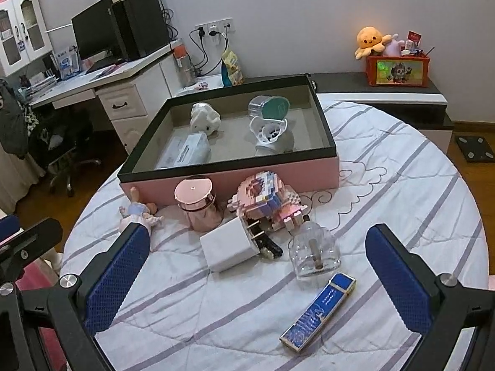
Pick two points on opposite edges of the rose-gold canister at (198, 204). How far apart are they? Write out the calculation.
Actual size ~ 3.8 cm
Edge pixels: (182, 210), (215, 199)
Size in pixels = sqrt((215 - 182)**2 + (210 - 199)**2) = 35 px
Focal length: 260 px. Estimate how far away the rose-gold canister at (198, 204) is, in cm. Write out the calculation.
Distance from the camera = focal length * actual size / size in pixels = 260 * 3.8 / 35 = 28.2 cm
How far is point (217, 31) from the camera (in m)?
1.411
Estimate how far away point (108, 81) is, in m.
1.150
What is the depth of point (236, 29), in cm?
139.4
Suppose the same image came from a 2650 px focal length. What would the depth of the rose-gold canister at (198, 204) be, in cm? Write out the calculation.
Distance from the camera = focal length * actual size / size in pixels = 2650 * 3.8 / 35 = 287.7 cm
